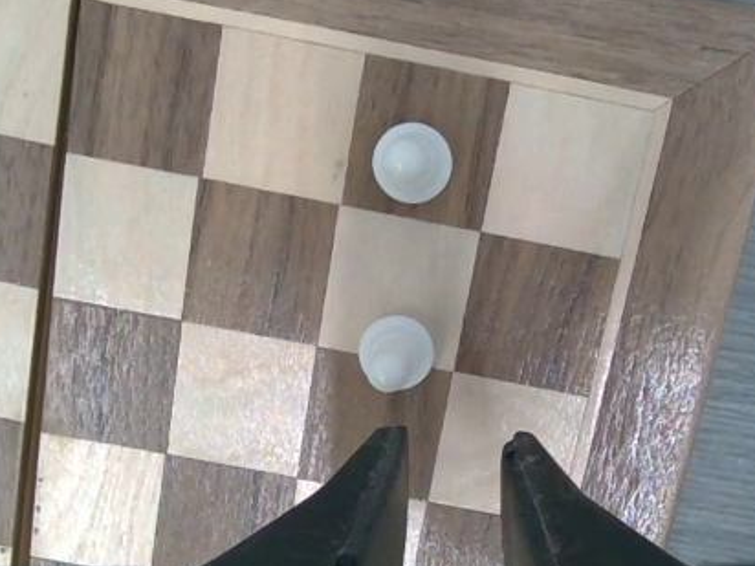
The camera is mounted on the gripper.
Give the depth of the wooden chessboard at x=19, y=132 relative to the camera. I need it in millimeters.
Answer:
Somewhere near 163 millimeters.
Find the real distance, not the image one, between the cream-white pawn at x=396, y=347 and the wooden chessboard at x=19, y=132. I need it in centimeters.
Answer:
Estimated: 9.0 centimeters.
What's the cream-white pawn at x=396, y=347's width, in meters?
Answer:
Looks like 0.016 meters.
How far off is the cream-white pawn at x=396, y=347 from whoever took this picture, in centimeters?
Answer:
It's 17.1 centimeters away.
